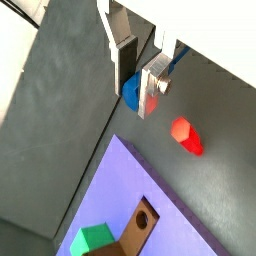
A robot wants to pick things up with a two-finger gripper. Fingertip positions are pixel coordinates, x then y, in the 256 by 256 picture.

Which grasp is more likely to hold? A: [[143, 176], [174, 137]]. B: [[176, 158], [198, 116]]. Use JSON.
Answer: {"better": "B", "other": "finger_hits_object"}

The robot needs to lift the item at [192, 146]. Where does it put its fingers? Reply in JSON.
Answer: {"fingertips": [[175, 152], [199, 121]]}

